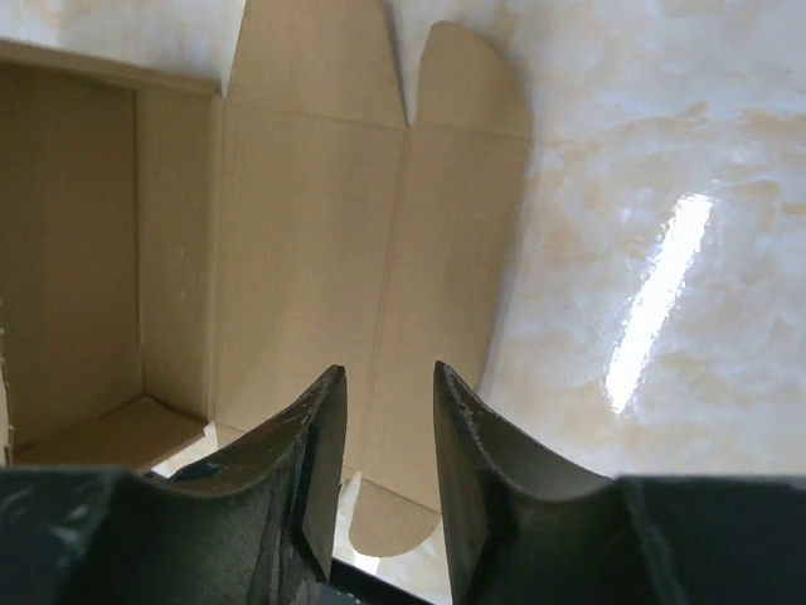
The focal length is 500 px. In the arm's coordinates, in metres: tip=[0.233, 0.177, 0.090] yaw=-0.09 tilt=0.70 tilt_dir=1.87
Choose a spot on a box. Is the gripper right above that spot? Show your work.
Box: at (208, 248)
Going straight down, the gripper lands at: (446, 313)
Error right in the image ~ -0.123 m
Error up in the image ~ 0.025 m
Image right, in the arm's axes = (cos(yaw), sin(yaw)) = (cos(-0.09), sin(-0.09)) = (0.996, -0.090)
Image up, in the arm's axes = (-sin(yaw), cos(yaw)) = (0.090, 0.996)
Move = error right * image right + error up * image up = -0.123 * (0.996, -0.090) + 0.025 * (0.090, 0.996) = (-0.120, 0.036) m
Target = tip + move = (0.233, 0.177) + (-0.120, 0.036) = (0.113, 0.213) m
Distance to move = sqrt((-0.120)**2 + 0.036**2) = 0.125 m
Lined up (within 0.02 m)? 0.125 >= 0.02, so no
